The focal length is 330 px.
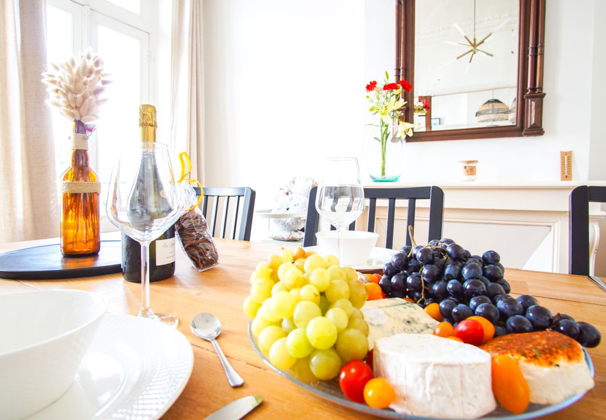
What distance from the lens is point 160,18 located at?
3.36 m

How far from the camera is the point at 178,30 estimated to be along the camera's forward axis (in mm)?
3275

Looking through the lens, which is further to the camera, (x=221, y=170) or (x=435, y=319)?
(x=221, y=170)

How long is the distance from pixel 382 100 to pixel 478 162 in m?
0.79

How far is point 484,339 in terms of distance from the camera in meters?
0.35

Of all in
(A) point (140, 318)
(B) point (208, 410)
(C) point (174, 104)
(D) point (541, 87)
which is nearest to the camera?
(B) point (208, 410)

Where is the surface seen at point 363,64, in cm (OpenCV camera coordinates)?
(48, -116, 265)

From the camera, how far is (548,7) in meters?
2.06

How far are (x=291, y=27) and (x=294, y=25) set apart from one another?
34 millimetres

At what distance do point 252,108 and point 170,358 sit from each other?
329 centimetres

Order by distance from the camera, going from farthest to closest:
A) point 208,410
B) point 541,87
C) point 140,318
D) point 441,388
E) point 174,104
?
point 174,104, point 541,87, point 140,318, point 208,410, point 441,388

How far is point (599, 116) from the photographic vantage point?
7.00ft

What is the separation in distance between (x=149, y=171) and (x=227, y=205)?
0.96 metres

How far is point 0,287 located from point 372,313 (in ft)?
2.50

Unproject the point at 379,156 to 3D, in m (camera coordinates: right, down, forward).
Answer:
(0.56, -0.39, 2.42)

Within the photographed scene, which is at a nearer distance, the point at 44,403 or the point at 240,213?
the point at 44,403

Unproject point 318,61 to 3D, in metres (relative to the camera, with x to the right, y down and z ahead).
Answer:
(0.14, -1.32, 2.97)

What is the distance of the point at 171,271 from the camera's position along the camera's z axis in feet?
2.54

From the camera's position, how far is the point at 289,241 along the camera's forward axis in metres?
2.49

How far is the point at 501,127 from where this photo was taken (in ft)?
7.18

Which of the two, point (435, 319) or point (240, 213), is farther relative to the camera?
point (240, 213)

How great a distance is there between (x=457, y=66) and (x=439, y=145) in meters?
0.55

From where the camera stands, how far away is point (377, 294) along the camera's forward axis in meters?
0.48
